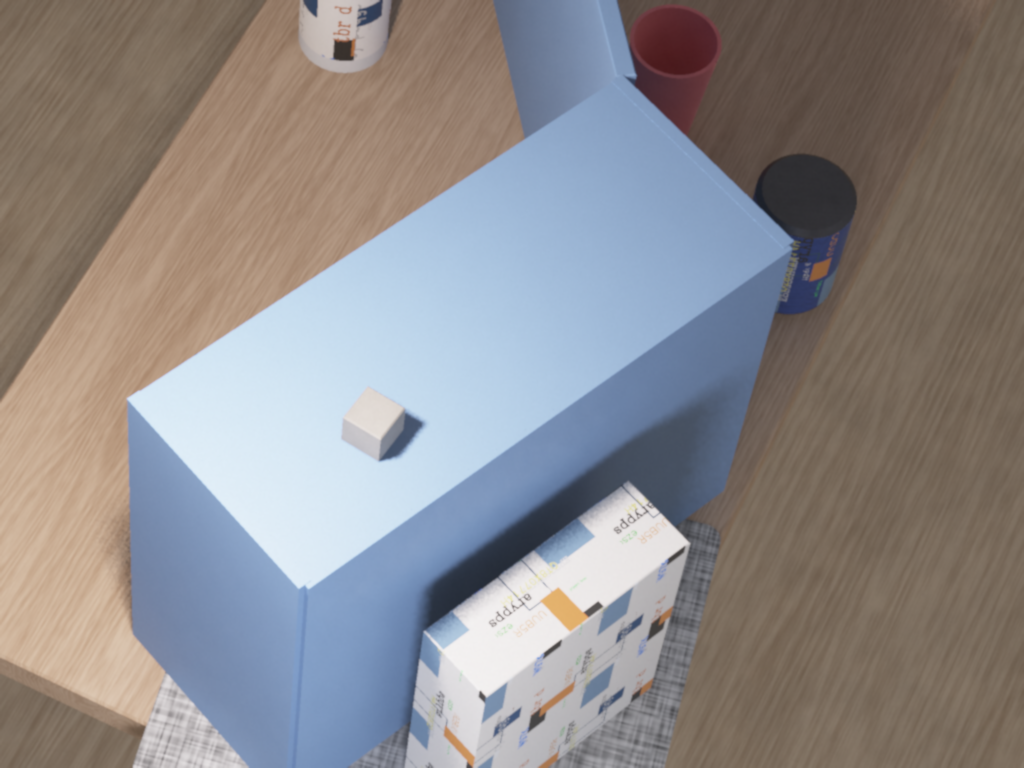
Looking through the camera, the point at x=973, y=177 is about 3.71 metres away.
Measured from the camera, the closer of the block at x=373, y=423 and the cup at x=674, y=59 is the block.
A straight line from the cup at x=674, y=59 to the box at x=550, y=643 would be 0.62 metres long.
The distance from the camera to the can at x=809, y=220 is 2.38 metres.
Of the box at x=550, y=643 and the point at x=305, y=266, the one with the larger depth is the point at x=305, y=266.
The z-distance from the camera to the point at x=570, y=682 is 2.16 metres.
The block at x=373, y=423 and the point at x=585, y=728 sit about 0.36 metres from each other.
